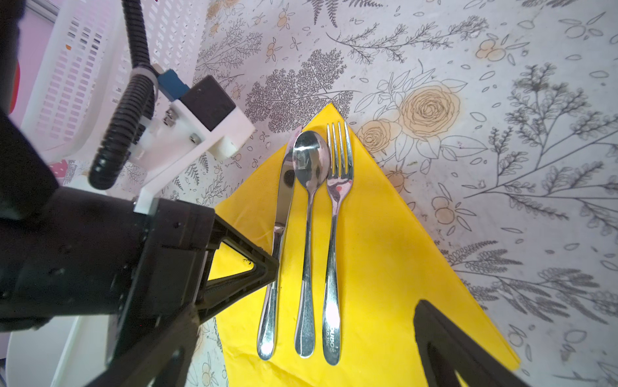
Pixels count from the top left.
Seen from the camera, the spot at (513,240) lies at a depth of 13 cm.
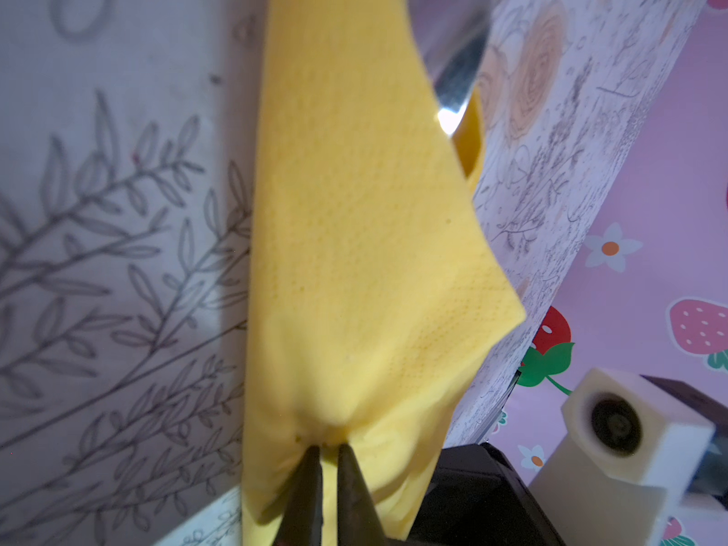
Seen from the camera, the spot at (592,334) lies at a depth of 51 cm.
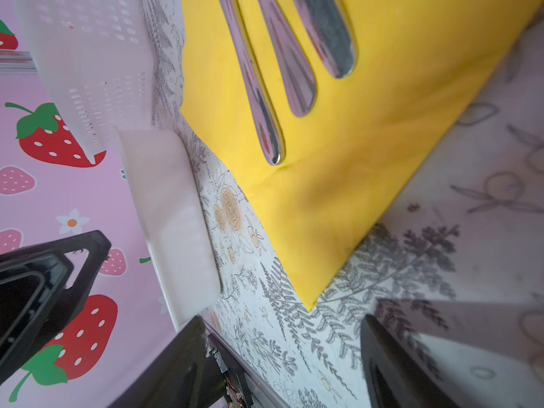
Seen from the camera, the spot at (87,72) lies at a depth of 24 cm.
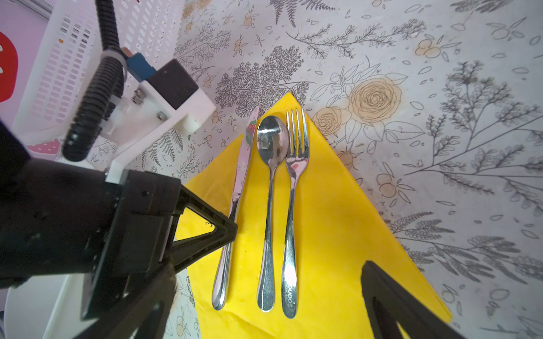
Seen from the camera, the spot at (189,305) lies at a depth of 20 cm.
